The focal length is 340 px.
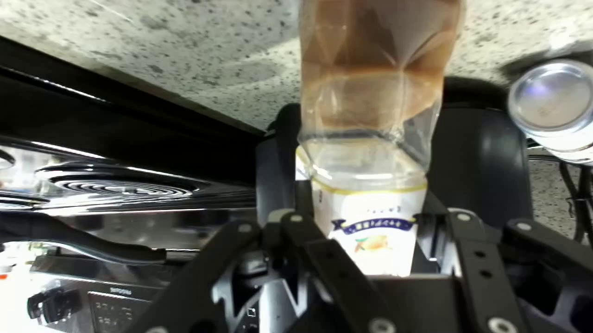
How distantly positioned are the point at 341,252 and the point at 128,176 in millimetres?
317

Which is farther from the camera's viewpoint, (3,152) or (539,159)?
(539,159)

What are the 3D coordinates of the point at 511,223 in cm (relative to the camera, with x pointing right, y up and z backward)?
(7.5, -2.0, -12.0)

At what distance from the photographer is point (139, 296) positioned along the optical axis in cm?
61.6

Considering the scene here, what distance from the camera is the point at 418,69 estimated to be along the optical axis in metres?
0.142

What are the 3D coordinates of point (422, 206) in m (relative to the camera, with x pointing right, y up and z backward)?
(0.053, -0.017, -0.146)

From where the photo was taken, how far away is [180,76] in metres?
0.255

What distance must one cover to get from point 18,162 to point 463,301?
383mm

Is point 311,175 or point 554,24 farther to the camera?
point 554,24

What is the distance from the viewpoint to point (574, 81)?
21.8 centimetres

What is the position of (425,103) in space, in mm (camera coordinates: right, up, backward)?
(55, 27, -146)

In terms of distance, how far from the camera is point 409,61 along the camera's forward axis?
140mm

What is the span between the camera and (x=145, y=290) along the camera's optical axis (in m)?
0.608

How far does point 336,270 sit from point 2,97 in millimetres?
232

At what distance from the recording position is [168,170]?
1.028 feet

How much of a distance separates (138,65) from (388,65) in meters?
0.182

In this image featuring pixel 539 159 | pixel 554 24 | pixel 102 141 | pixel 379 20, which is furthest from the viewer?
pixel 539 159

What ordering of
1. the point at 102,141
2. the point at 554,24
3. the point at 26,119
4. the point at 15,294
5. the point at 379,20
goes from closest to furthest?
the point at 379,20
the point at 554,24
the point at 26,119
the point at 102,141
the point at 15,294

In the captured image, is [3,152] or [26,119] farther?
[3,152]

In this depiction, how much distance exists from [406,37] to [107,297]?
0.748 metres

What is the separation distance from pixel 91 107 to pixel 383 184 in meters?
0.222

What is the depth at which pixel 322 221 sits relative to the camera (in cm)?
15.0

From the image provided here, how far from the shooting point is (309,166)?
6.10 inches
